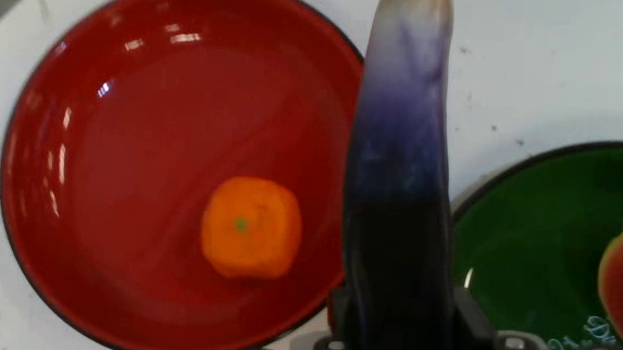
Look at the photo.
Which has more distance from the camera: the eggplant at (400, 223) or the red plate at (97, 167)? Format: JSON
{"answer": "red plate"}
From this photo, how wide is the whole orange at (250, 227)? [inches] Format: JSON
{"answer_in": 2.3}
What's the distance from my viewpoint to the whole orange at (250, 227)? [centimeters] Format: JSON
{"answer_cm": 37.5}
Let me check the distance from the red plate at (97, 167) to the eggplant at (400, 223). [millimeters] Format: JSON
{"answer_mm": 331}
